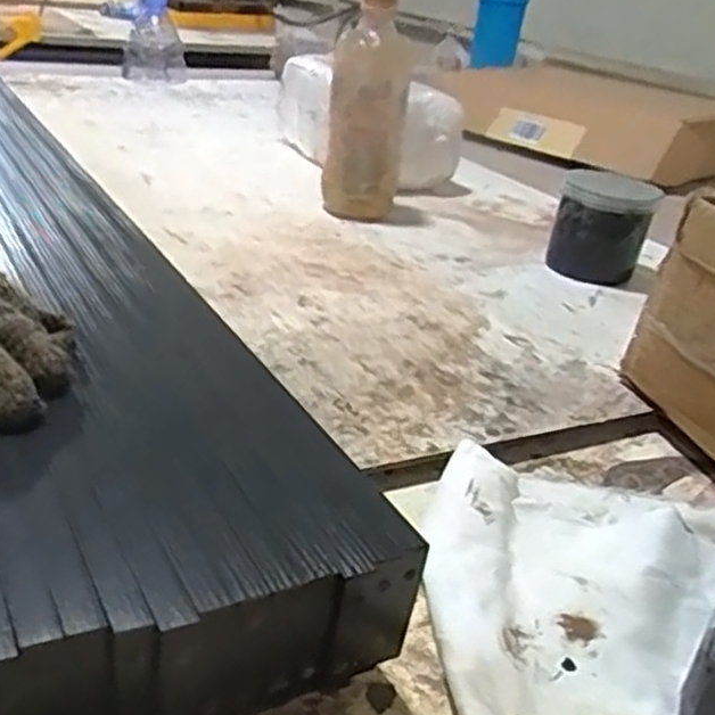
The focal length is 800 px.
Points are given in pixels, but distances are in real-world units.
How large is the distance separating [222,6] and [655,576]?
8.434 ft

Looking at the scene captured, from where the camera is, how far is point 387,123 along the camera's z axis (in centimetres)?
79.1

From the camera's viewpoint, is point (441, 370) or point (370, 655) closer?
point (370, 655)

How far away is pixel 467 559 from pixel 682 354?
22.1 cm

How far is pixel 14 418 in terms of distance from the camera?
0.289 m

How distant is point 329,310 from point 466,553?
273mm

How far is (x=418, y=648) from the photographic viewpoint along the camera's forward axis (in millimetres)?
323

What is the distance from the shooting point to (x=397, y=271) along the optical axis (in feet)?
2.280

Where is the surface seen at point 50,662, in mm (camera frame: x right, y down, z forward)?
(-83, 83, 208)

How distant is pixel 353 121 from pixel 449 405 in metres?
0.386

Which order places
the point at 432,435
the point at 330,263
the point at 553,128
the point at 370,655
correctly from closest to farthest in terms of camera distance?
the point at 370,655, the point at 432,435, the point at 330,263, the point at 553,128

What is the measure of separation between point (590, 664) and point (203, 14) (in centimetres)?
257.1

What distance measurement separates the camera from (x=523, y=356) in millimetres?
569

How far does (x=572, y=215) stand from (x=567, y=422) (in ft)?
0.952

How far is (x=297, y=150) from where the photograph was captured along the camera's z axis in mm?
1042

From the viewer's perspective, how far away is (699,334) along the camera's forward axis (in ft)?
1.575

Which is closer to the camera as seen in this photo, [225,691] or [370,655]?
[225,691]

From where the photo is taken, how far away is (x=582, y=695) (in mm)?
312

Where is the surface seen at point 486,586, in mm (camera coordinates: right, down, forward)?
(55, 99, 344)

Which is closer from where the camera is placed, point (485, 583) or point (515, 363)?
point (485, 583)

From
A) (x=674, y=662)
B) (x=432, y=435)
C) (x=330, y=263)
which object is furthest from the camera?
(x=330, y=263)

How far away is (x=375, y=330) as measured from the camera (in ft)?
1.889

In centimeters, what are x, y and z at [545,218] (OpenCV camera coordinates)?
(20.2, -14.9, 89.8)
